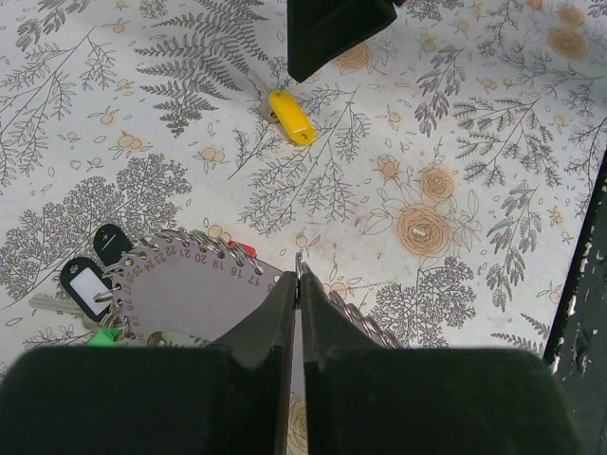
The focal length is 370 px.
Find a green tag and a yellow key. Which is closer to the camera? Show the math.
Green tag: at (101, 336), depth: about 21.1 cm
Yellow key: at (287, 111), depth: about 27.0 cm
Depths: 21.1 < 27.0
Closer: green tag
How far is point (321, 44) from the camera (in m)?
0.227
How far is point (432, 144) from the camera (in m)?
0.291
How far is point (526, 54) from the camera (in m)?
0.338
